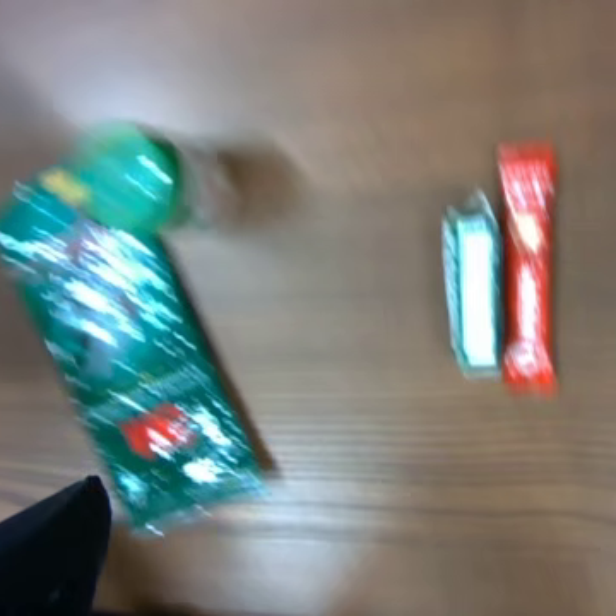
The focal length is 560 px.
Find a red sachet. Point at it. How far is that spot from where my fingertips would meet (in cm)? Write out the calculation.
Where the fingertips would meet: pixel (375, 510), depth ~ 9.5 cm
Red sachet: pixel (527, 161), depth ~ 35.0 cm
Forward = object depth - fingertip depth = 35.0 - 9.5 = 25.5 cm
Right of the fingertips ~ 9.6 cm
Down from the fingertips ~ -12.6 cm
Total distance = sqrt(forward**2 + right**2 + down**2) = sqrt(25.5**2 + 9.6**2 + (-12.6)**2) = 30.0 cm
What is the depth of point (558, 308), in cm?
36.7
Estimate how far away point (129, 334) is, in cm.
43.2
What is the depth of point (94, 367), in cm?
44.2
